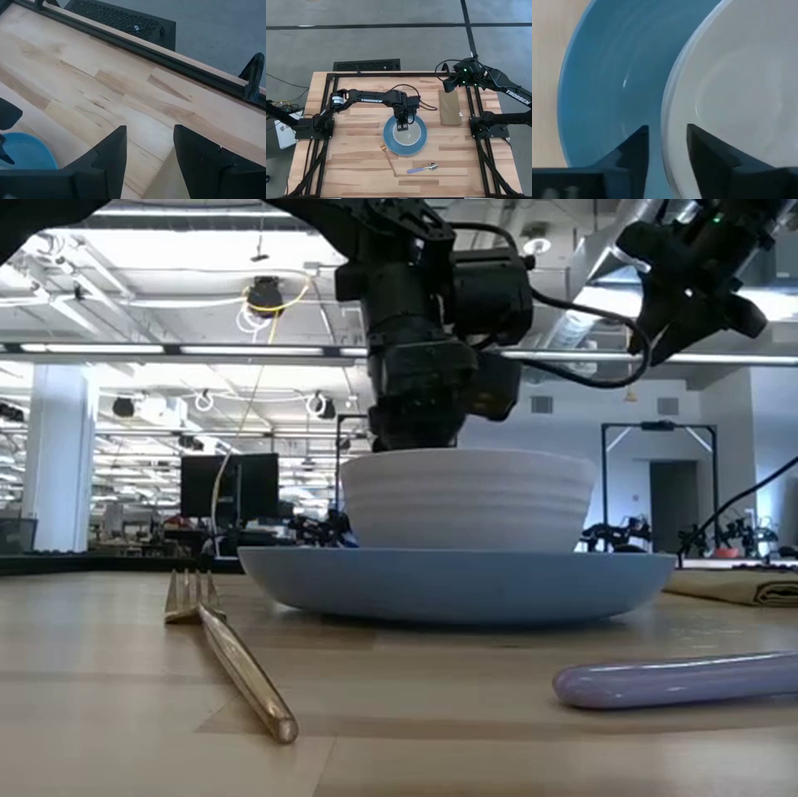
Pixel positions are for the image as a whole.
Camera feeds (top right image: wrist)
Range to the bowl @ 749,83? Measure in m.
It's roughly 0.137 m from the lens.
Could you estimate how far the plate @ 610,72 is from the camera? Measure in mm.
Somewhere near 126 mm.
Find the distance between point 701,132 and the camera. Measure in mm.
95 mm, roughly.
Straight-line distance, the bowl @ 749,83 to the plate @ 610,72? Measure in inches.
Around 4.0 in.
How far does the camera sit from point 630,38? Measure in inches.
Roughly 4.9 in.
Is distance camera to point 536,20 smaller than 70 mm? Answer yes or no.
No
